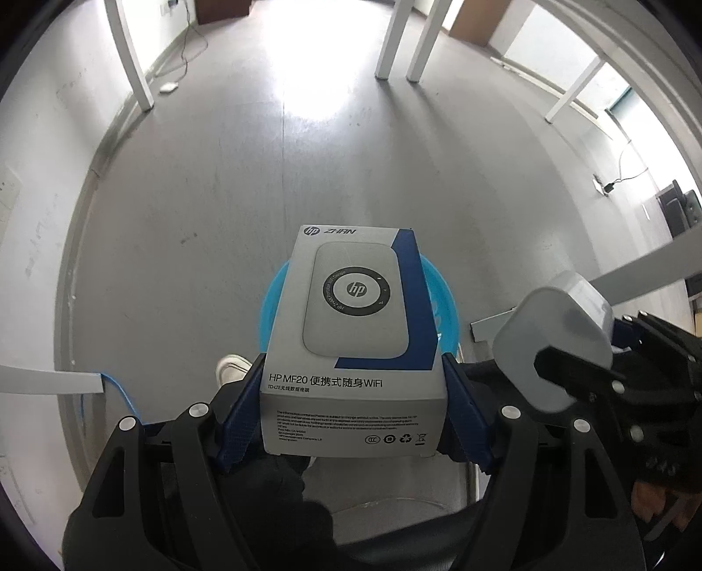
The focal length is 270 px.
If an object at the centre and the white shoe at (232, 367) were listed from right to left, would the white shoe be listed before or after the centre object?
after
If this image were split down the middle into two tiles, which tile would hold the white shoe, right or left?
left
